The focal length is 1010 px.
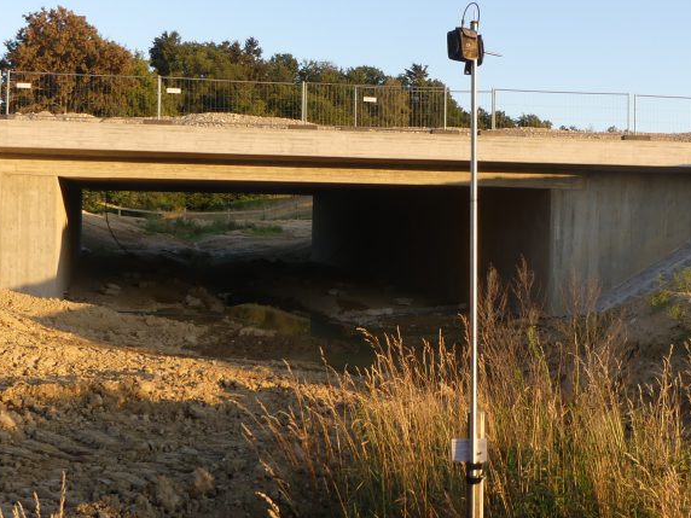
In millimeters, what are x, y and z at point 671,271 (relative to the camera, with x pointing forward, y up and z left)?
(20608, -250, -6784)

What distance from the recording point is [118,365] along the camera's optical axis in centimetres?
1234

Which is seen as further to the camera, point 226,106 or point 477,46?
point 226,106

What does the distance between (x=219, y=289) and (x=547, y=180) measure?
31.6 feet

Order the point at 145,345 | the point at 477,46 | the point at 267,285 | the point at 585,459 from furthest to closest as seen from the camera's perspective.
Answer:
1. the point at 267,285
2. the point at 145,345
3. the point at 585,459
4. the point at 477,46

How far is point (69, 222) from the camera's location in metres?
23.1

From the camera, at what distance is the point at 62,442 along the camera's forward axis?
7720 mm

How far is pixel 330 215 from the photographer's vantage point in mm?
34859

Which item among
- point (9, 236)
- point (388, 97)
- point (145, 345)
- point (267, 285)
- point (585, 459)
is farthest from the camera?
point (267, 285)

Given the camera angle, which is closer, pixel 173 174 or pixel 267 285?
pixel 173 174

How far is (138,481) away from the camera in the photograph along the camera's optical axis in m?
6.71

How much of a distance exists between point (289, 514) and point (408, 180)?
51.3ft

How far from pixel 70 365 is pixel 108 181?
10154 millimetres

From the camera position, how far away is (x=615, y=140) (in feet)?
69.7

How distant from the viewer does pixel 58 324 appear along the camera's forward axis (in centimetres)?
1638

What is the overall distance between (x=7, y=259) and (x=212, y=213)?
98.7 feet

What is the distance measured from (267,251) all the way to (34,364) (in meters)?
25.6

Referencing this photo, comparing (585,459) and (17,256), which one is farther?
(17,256)

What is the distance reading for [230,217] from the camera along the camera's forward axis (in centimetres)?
4802

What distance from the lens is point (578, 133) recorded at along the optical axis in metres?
22.3

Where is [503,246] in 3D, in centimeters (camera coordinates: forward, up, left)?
(2449, 30, -386)

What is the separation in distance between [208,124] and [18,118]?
3.44 metres

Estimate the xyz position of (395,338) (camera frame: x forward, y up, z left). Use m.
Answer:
(20.03, -1.58, -1.00)
